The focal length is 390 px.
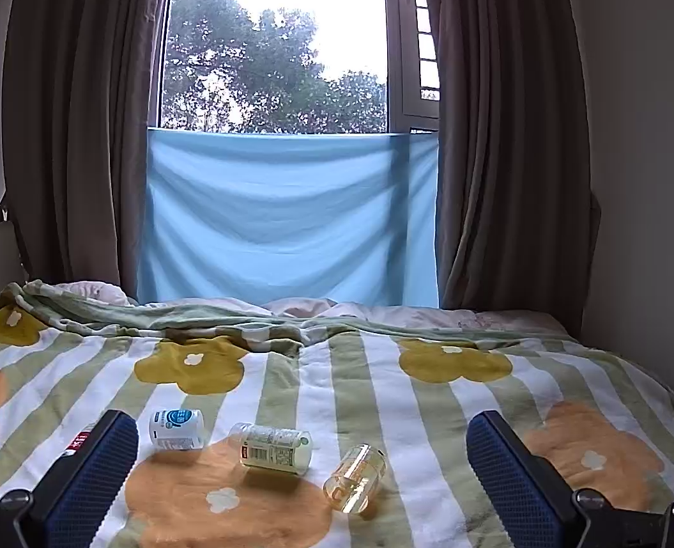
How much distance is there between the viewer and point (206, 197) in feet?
4.378

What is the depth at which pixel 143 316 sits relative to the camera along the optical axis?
0.933m

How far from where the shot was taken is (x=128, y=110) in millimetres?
1078

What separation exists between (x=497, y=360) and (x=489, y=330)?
0.318 metres

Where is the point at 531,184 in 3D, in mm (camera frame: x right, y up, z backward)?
(685, 320, -1238)

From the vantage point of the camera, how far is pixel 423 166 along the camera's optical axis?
1.380 metres

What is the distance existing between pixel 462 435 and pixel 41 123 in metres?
1.551

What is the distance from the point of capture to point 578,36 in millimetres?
1078

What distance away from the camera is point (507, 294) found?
129.9cm

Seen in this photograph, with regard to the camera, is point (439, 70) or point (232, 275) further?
point (232, 275)

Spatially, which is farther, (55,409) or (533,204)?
(533,204)

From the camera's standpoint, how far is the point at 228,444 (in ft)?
1.816

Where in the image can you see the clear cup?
[356,478]

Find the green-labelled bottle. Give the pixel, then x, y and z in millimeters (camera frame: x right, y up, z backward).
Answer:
(274, 447), at (-79, -227, -476)

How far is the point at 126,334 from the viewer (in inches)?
34.25

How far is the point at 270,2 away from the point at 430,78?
0.682 meters

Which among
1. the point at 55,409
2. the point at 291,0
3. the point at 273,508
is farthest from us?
the point at 291,0

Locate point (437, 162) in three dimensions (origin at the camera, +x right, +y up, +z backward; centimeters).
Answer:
(37.2, 40.7, -137.3)

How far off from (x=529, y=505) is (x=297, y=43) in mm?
1551
